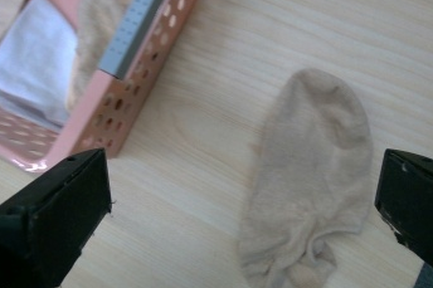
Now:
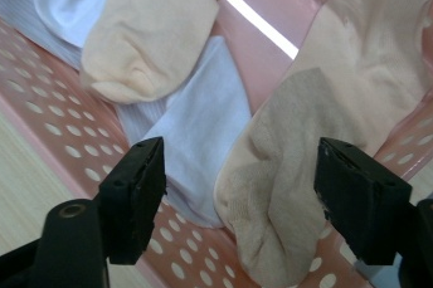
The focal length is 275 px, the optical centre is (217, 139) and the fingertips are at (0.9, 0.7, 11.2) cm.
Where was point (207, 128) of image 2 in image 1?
[43, 58]
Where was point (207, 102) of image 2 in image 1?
[36, 39]
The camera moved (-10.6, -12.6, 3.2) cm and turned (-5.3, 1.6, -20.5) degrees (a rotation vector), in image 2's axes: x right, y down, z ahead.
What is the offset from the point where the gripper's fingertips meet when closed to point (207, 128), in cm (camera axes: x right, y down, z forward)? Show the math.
Same point in image 1: (43, 58)
Lens distortion: small
Corrected for the turn = (43, 58) rotated by (5.3, -1.6, 20.5) degrees = (71, -33)
Parallax in y = -33 − 128 = -161 px
Pixels from centre = -33 − 139 = -172 px
Depth = (focal length × move down − pixels from centre × move ahead) ÷ parallax = (275 × (-12.6) − (-172) × 3.2) ÷ (-161) = (-3465 − (-550.4)) ÷ (-161) = -2914.6 ÷ (-161) = 18.1 cm
Right of the camera = (x − centre x) × depth ÷ focal length = (207 − 217) × 18.1 ÷ 275 = -0.7 cm
Down from the camera = (y − centre y) × depth ÷ focal length = (128 − 139) × 18.1 ÷ 275 = -0.7 cm
From the fingertips = (right, down, depth) − fingertips = (-0.7, -0.7, 18.1) − (0.9, 0.7, 11.2) = (-1.6, -1.4, 6.9) cm
Would the fingertips close on that exact spot? no
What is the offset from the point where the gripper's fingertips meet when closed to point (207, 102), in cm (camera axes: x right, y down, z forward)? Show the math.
Same point in image 1: (36, 39)
Lens distortion: small
Corrected for the turn = (36, 39) rotated by (5.3, -1.6, 20.5) degrees = (70, -56)
Parallax in y = -56 − 102 = -158 px
Pixels from centre = -56 − 139 = -195 px
Depth = (focal length × move down − pixels from centre × move ahead) ÷ parallax = (275 × (-12.6) − (-195) × 3.2) ÷ (-158) = (-3465 − (-624)) ÷ (-158) = -2841 ÷ (-158) = 18.0 cm
Right of the camera = (x − centre x) × depth ÷ focal length = (207 − 217) × 18.0 ÷ 275 = -0.7 cm
Down from the camera = (y − centre y) × depth ÷ focal length = (102 − 139) × 18.0 ÷ 275 = -2.4 cm
From the fingertips = (right, down, depth) − fingertips = (-0.7, -2.4, 18.0) − (0.9, 0.7, 11.2) = (-1.6, -3.1, 6.8) cm
Would the fingertips close on that exact spot? no
